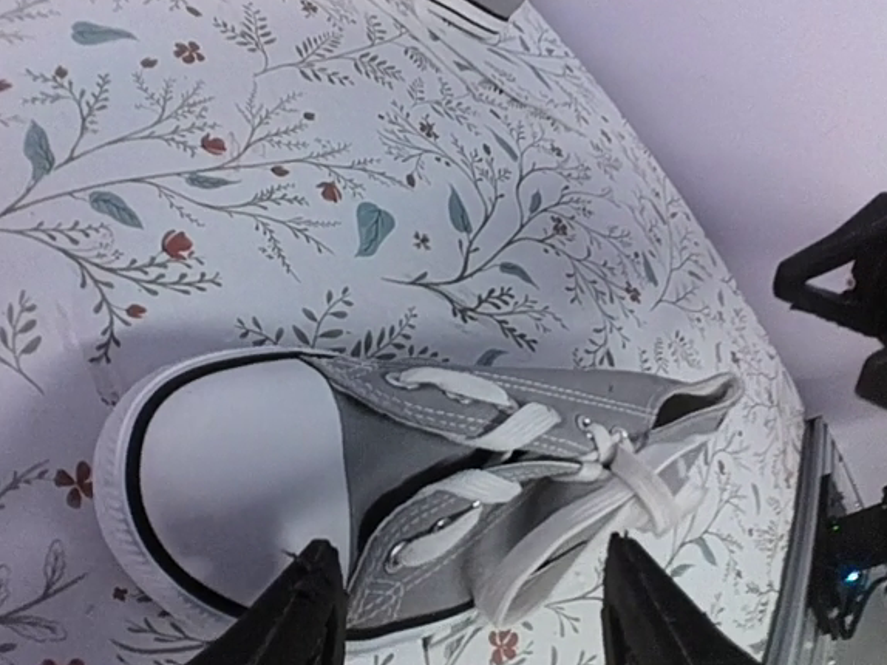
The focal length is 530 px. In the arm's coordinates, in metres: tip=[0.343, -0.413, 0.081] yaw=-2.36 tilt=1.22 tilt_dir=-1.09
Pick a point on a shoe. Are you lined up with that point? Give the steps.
Shoe: pixel (456, 483)
Going straight down, the gripper lands at: (380, 579)
Error right in the image ≈ 0.014 m
Error up in the image ≈ 0.026 m
Image right, in the arm's axes = (cos(yaw), sin(yaw)) = (cos(-2.36), sin(-2.36)) = (-0.710, -0.704)
Image up, in the arm's axes = (-sin(yaw), cos(yaw)) = (0.704, -0.710)
Move = error right · image right + error up · image up = 0.014 · (-0.710, -0.704) + 0.026 · (0.704, -0.710) = (0.008, -0.028) m
New position = tip + move = (0.343, -0.413) + (0.008, -0.028) = (0.351, -0.441) m
Distance to move = √(0.008² + (-0.028)²) = 0.029 m
Lined up (within 0.02 m)? 0.029 ≥ 0.02, so no
